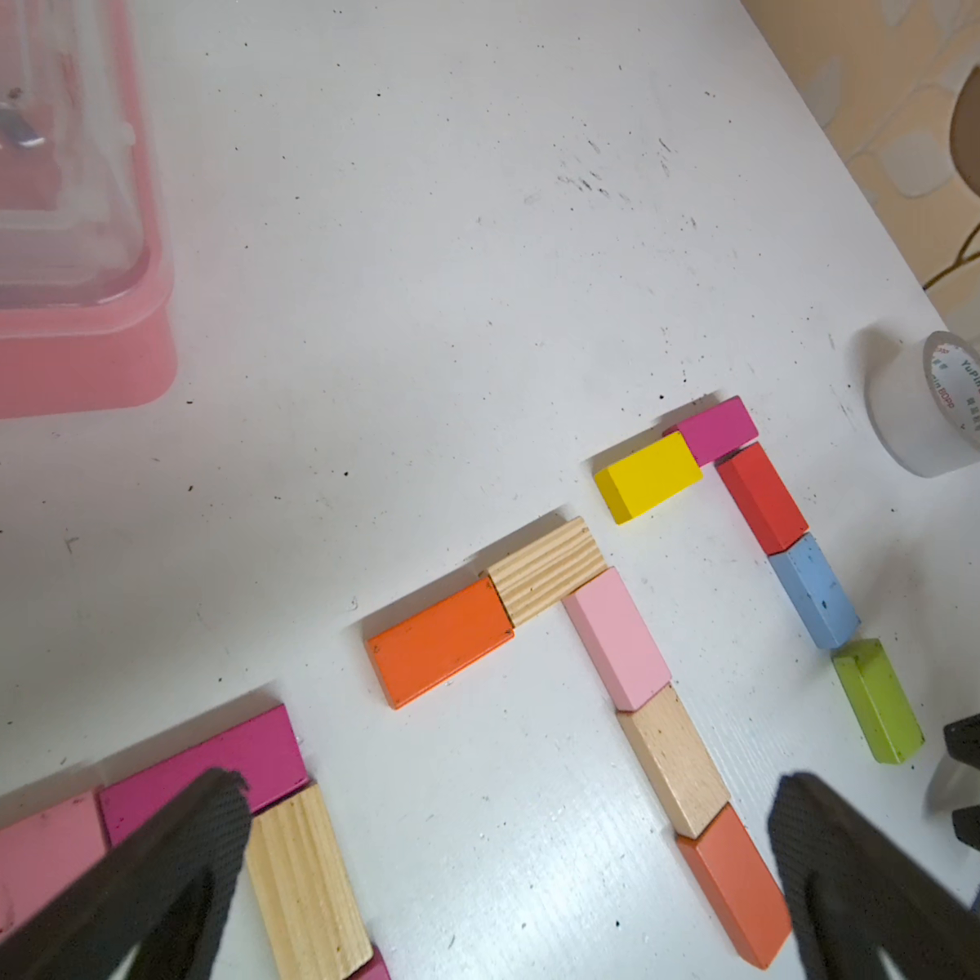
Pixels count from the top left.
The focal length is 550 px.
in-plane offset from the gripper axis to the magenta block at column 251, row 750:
Left by 95 millimetres, then down by 80 millimetres.
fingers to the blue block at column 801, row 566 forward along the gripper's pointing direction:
213 millimetres.
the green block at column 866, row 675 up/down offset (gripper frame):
Down by 152 millimetres.
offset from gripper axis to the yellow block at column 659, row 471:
Right by 83 millimetres, then down by 43 millimetres.
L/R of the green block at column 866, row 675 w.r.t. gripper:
Right.
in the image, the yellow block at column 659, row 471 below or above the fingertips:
Above.
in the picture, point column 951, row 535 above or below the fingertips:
Above.
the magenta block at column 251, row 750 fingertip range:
145 millimetres.
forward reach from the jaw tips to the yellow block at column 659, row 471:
217 millimetres.
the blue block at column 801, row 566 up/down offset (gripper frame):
Down by 100 millimetres.
